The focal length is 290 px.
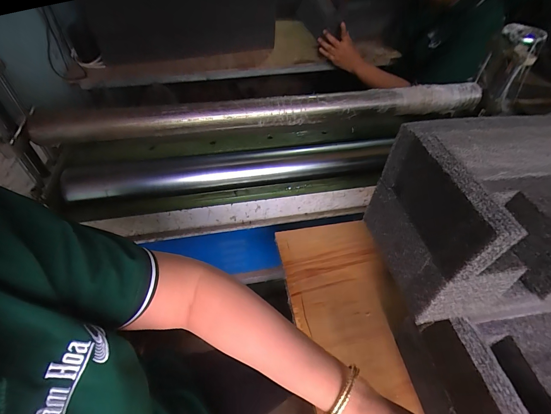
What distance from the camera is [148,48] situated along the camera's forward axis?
2.776ft

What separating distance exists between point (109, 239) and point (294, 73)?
99.1 centimetres

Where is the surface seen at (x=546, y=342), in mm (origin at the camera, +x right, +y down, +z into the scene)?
(349, 174, 377)

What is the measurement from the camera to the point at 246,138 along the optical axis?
0.664 m

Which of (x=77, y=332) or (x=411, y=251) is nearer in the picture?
(x=77, y=332)

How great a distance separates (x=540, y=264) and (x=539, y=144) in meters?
0.135

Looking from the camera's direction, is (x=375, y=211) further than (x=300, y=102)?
No

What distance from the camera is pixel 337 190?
61.9cm

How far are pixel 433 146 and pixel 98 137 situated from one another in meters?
0.491

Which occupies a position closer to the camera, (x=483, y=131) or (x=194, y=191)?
(x=483, y=131)

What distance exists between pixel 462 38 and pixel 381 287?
846 millimetres

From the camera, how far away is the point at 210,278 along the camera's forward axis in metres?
0.333

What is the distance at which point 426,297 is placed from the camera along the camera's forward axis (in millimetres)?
291

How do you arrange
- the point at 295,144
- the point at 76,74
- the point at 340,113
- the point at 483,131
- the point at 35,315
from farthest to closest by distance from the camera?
the point at 76,74, the point at 295,144, the point at 340,113, the point at 483,131, the point at 35,315

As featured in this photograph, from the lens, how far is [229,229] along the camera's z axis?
0.617 metres

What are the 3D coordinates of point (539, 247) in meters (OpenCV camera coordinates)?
(0.300, 0.046, 0.333)

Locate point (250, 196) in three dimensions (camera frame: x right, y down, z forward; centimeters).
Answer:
(-5.1, -2.1, 58.7)

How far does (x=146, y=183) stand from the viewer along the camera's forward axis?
575mm

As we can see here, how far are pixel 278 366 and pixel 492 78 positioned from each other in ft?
2.068

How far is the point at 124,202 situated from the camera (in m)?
0.557

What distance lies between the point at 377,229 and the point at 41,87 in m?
1.037

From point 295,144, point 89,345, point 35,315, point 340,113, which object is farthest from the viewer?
point 295,144

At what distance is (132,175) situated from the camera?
57.9 centimetres
